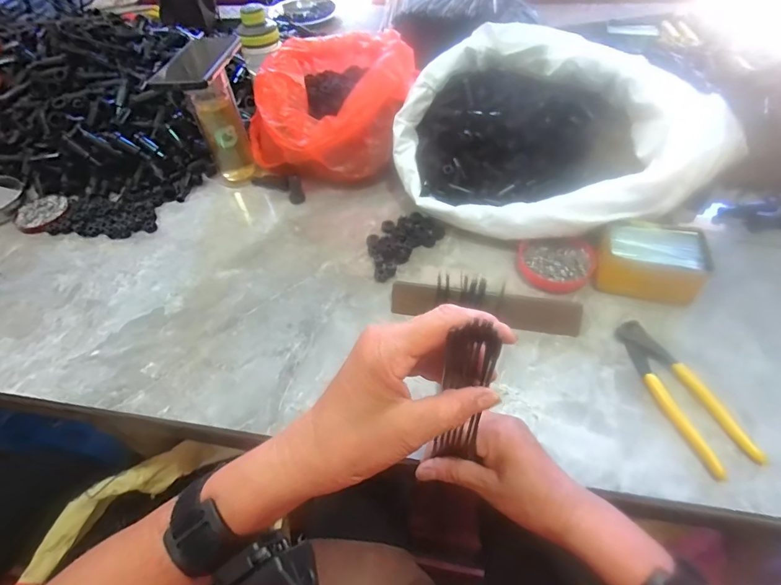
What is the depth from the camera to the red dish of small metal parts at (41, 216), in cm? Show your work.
Edge pixels: (15, 225), (68, 201)
True size across the view ≈ 9.2 cm
Size in pixels = sqrt((68 - 15)^2 + (225 - 201)^2) = 58 px
Focal length ≈ 430 px
Depth = focal length * true size / size in pixels = 430 * 9.2 / 58 = 68.2 cm
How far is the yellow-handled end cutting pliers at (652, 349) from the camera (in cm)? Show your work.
Edge pixels: (633, 320), (752, 460)
True size across the view ≈ 18.6 cm
Size in pixels = sqrt((752 - 633)^2 + (460 - 320)^2) = 184 px
Depth = focal length * true size / size in pixels = 430 * 18.6 / 184 = 43.5 cm
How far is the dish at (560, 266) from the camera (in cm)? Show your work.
Edge pixels: (515, 265), (595, 265)
True size across the view ≈ 10.0 cm
Size in pixels = 595 - 515 = 80 px
Depth = focal length * true size / size in pixels = 430 * 10.0 / 80 = 53.8 cm
